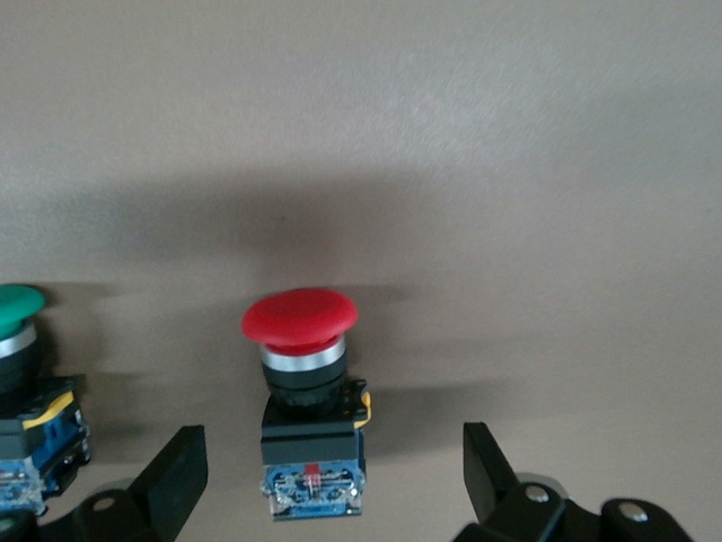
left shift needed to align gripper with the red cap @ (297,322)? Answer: yes
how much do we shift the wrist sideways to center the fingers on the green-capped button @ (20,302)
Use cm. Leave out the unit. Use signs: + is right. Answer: -11
